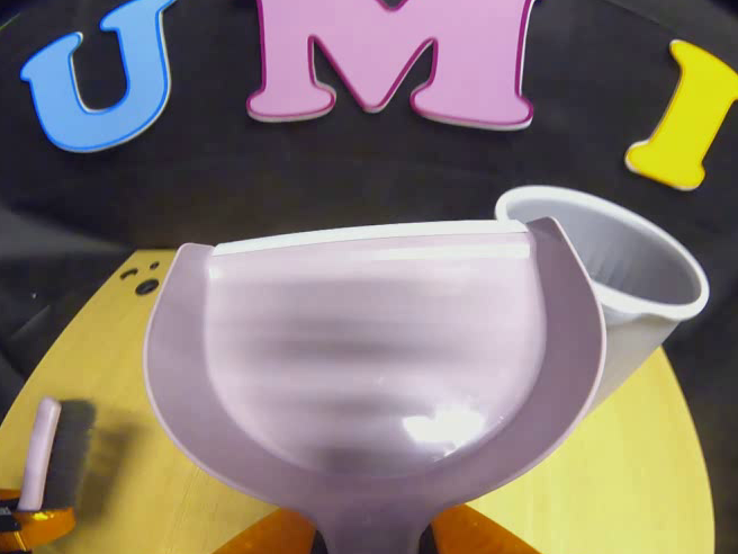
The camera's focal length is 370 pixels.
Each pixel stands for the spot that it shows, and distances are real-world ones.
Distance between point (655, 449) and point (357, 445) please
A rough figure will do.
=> About 44 cm.
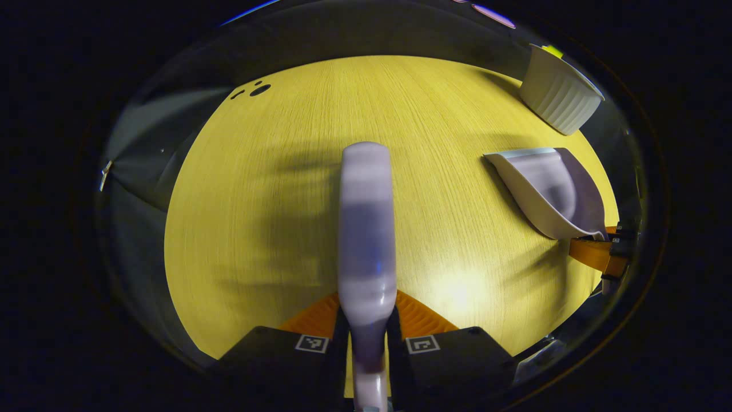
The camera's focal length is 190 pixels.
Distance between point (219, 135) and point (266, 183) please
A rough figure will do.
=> About 21 cm.
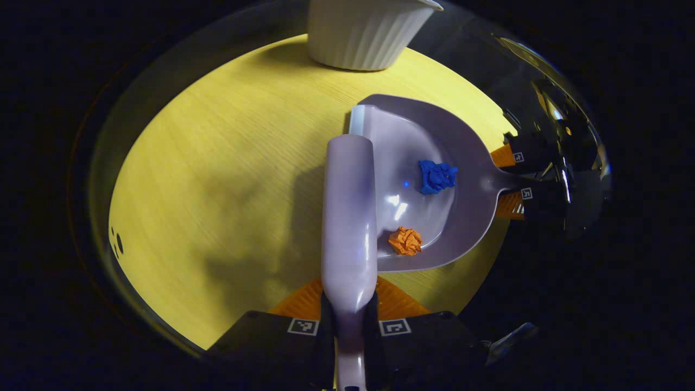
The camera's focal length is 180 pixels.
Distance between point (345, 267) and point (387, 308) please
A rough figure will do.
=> About 4 cm.
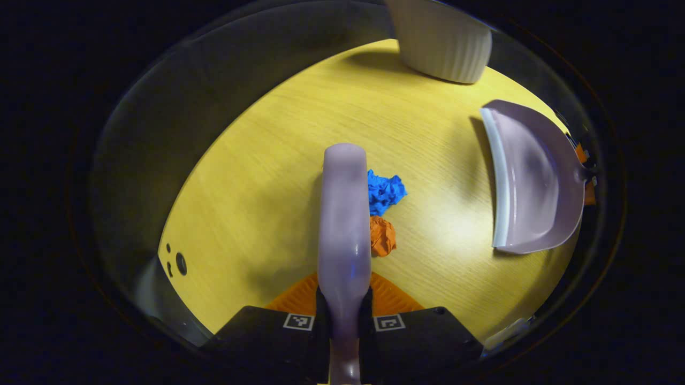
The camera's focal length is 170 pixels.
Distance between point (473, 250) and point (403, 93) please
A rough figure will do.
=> About 28 cm.
